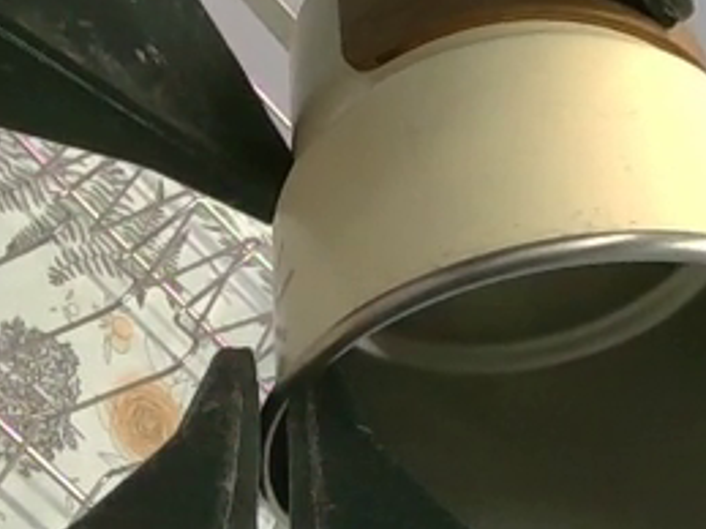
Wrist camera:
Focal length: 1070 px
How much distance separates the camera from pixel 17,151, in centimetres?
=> 45.5
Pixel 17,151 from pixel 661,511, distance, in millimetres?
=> 363
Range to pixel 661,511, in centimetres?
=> 15.8
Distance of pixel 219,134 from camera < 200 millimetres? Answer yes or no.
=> Yes.
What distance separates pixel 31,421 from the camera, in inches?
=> 15.7
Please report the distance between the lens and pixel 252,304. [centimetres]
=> 52.5
